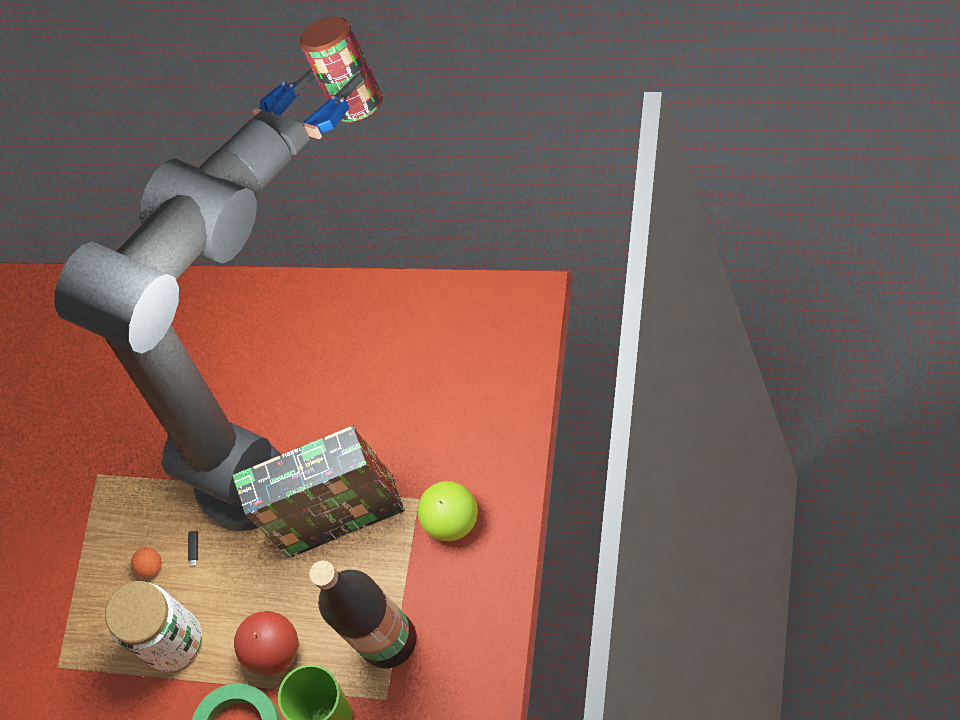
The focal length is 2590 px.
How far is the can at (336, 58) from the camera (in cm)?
320.8
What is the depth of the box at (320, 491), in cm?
337.6
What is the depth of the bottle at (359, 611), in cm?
305.0
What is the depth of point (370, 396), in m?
3.423
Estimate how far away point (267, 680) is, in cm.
331.1
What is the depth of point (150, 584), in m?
3.242
